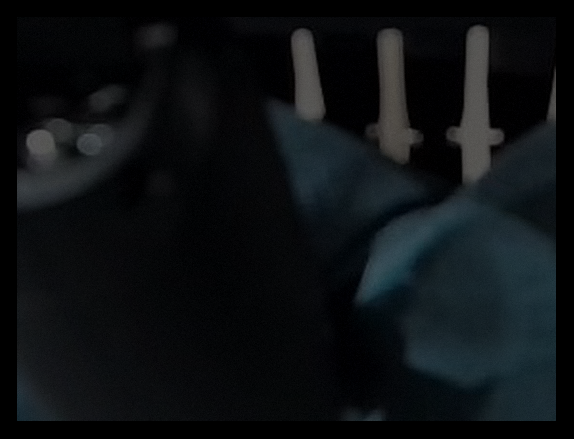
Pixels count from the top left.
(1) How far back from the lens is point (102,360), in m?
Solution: 0.080m
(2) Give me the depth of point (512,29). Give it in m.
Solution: 0.070m
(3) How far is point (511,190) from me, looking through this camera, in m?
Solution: 0.100m
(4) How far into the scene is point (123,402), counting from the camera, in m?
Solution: 0.085m
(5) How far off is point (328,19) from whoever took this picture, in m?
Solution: 0.071m
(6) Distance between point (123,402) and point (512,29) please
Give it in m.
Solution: 0.070m
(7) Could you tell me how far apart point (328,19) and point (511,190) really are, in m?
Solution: 0.050m
